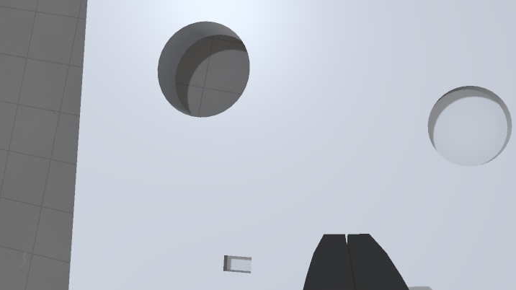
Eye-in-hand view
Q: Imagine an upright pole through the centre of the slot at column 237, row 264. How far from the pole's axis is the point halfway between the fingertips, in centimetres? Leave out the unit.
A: 4.1
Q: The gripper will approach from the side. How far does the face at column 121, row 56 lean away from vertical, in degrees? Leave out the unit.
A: 90
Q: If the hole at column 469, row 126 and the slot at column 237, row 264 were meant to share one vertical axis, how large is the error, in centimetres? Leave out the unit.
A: 8.9
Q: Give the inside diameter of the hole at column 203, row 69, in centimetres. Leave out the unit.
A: 3.4
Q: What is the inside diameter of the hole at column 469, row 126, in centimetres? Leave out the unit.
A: 2.6
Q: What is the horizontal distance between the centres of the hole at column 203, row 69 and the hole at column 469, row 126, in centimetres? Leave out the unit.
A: 9.1
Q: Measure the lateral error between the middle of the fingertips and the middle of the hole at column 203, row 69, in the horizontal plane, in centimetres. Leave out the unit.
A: 7.7
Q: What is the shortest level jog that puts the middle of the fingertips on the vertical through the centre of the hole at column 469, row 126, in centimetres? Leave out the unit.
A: 5.0
